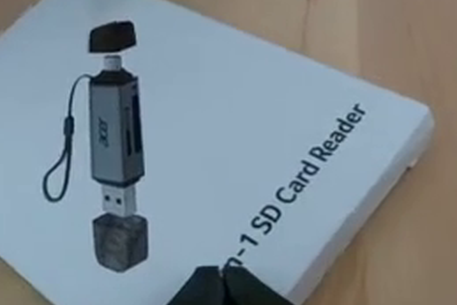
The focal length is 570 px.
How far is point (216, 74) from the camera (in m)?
0.142
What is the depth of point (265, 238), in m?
0.114
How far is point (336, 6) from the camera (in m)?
0.168
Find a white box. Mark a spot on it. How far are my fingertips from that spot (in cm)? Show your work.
Where the fingertips would meet: pixel (230, 298), depth ≈ 11.0 cm
White box: pixel (249, 106), depth ≈ 13.3 cm
Forward = object depth - fingertip depth = 13.3 - 11.0 = 2.3 cm
Right of the fingertips ≈ 0.7 cm
Down from the fingertips ≈ -4.0 cm
Total distance = √(forward² + right² + down²) = √(2.3² + 0.7² + (-4.0)²) = 4.7 cm
